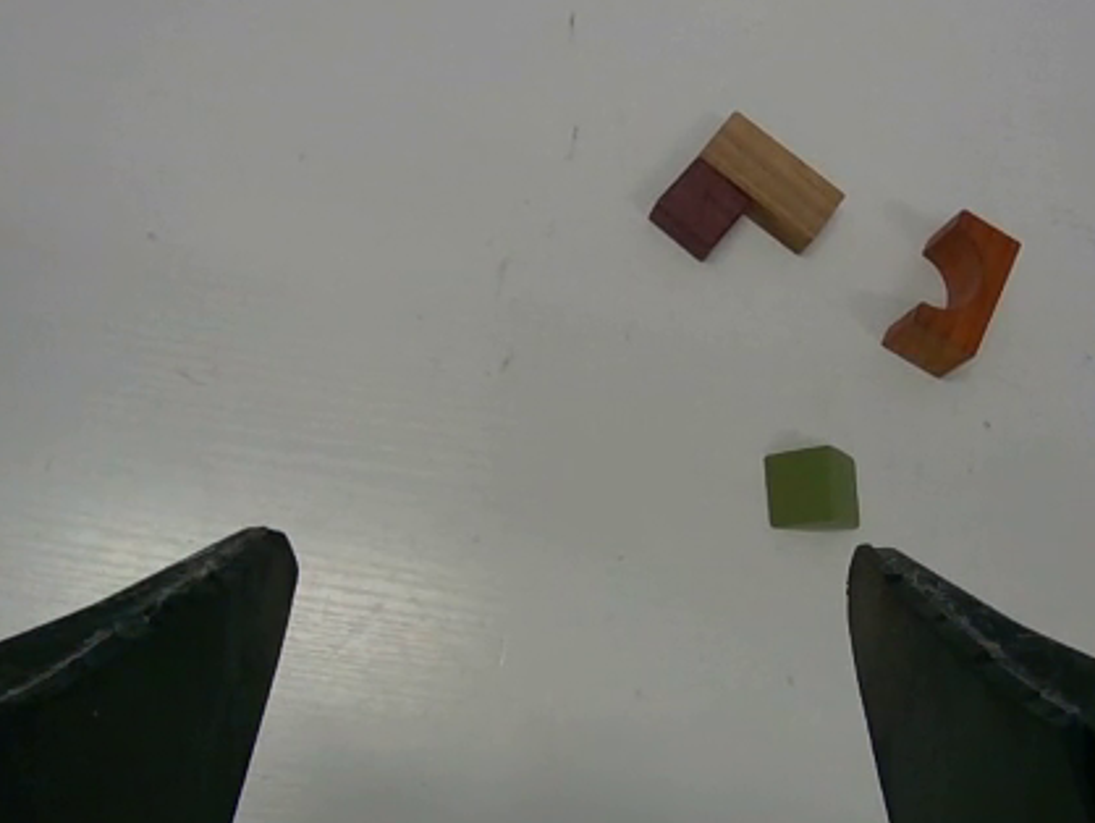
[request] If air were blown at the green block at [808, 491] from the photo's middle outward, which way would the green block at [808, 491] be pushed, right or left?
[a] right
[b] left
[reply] [a]
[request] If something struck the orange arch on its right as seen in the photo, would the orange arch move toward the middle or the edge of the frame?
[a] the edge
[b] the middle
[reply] [b]
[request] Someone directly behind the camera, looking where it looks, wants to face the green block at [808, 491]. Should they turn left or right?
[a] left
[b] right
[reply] [b]
